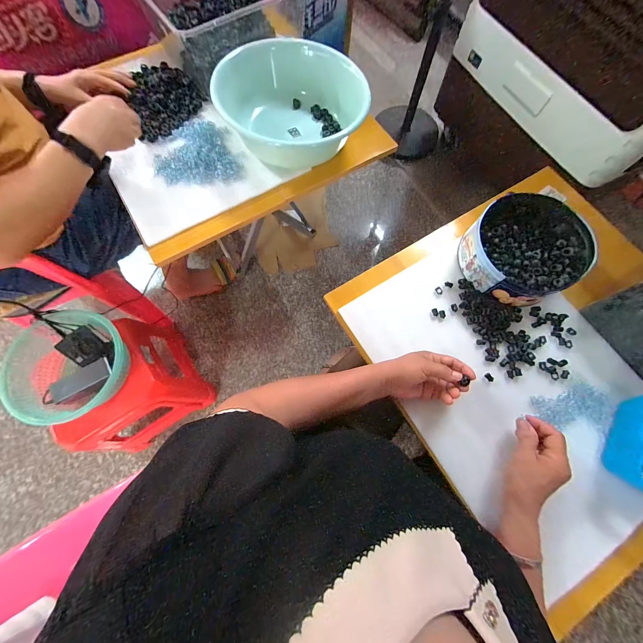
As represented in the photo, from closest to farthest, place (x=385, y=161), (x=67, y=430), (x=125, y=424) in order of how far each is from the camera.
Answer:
(x=67, y=430)
(x=125, y=424)
(x=385, y=161)

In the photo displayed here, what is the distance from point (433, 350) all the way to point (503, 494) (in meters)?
0.223

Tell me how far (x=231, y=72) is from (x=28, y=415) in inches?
31.57

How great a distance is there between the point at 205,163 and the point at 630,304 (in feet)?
2.670

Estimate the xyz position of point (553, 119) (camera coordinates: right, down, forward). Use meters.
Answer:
(0.647, -0.564, 0.754)

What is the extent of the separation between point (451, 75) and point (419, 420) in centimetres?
124.0

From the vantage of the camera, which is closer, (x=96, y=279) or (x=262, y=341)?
(x=96, y=279)

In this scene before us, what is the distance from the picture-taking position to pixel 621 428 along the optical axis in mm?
428

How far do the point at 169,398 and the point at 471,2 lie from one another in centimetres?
147.5

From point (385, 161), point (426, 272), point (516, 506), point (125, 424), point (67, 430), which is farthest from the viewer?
point (385, 161)

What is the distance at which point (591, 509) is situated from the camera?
406mm

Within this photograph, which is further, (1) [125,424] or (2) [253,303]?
(2) [253,303]

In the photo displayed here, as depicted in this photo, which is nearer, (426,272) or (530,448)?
(530,448)

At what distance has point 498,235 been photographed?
1.591 feet

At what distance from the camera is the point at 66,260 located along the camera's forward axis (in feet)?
1.989

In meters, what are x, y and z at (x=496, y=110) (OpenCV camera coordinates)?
(0.584, -0.704, 0.900)

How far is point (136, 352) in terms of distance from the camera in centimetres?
66.8

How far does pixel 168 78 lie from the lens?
2.064 ft

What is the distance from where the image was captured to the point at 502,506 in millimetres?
379

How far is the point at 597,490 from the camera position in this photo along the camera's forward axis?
41.1 cm

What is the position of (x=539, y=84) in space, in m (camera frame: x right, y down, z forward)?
(0.611, -0.666, 0.759)

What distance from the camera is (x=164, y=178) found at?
567 mm

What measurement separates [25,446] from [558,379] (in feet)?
4.845
